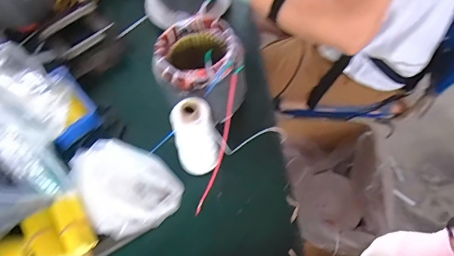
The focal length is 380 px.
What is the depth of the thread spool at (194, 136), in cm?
63.8
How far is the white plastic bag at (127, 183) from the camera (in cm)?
64.6
